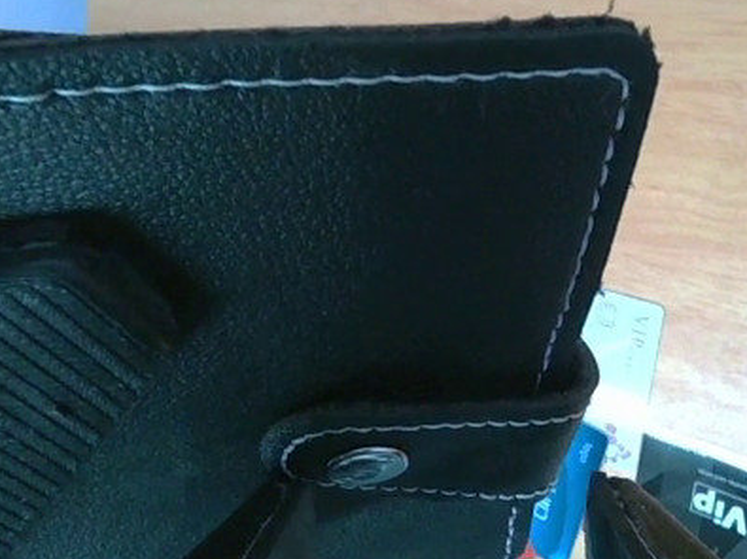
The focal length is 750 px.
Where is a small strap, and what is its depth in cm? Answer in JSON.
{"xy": [490, 448], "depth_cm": 8.8}
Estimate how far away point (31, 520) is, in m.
0.075
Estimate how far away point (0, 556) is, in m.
0.075
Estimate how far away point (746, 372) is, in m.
0.318
